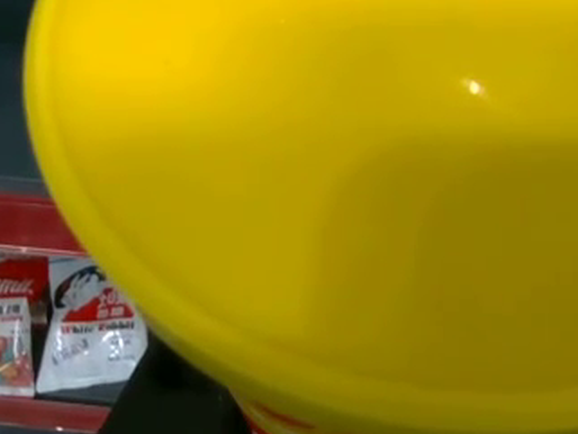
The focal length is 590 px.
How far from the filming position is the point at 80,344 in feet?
2.38

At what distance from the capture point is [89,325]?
0.73m

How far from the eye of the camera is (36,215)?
14.42 inches

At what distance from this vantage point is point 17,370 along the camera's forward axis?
2.387ft

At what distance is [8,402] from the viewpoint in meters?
0.72

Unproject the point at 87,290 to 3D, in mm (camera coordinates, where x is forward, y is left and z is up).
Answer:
(747, 249, -92)

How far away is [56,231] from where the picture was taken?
370 mm

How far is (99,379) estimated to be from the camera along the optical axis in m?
0.72

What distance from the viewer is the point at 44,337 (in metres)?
0.74

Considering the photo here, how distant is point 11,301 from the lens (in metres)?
0.75
